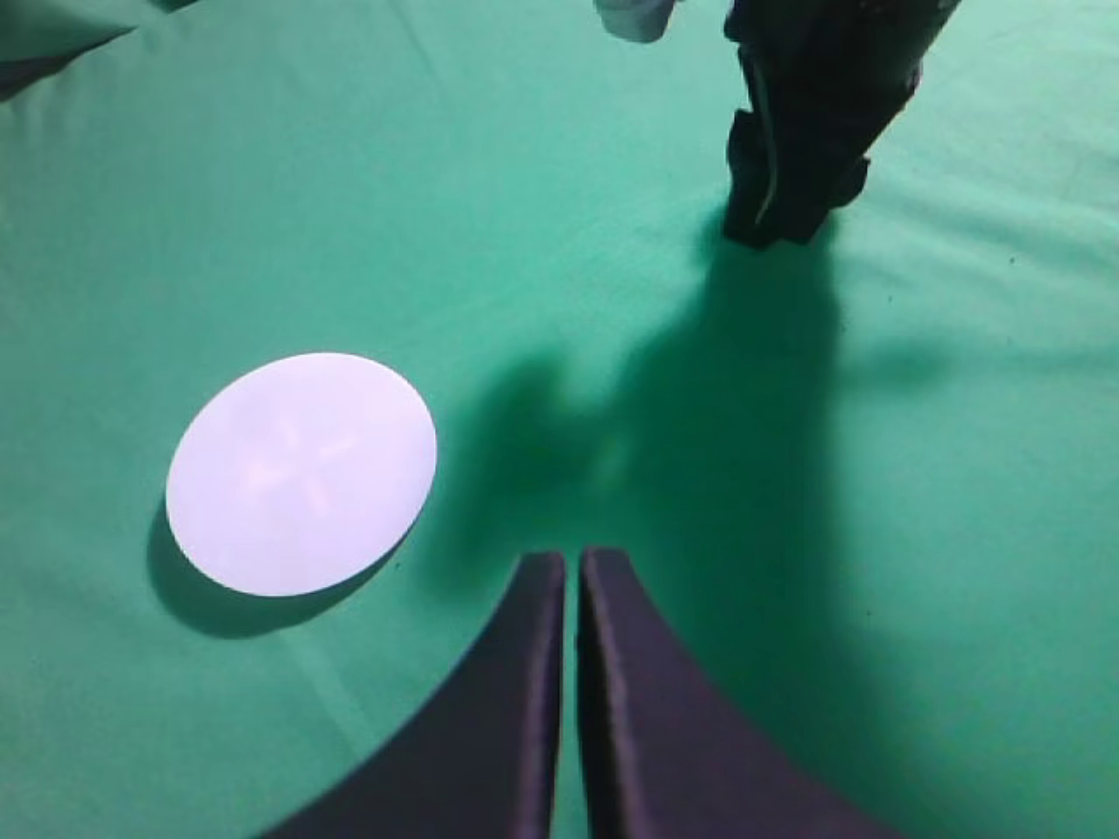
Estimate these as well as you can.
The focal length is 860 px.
To push the round white plate seen at (301, 476) off the farther of the photo's left and right edges, which side of it do I poke, right or left?
A) right B) left
B) left
Would rotating the camera to the left push the round white plate seen at (301, 476) further from the centre of view?
A) yes B) no
B) no
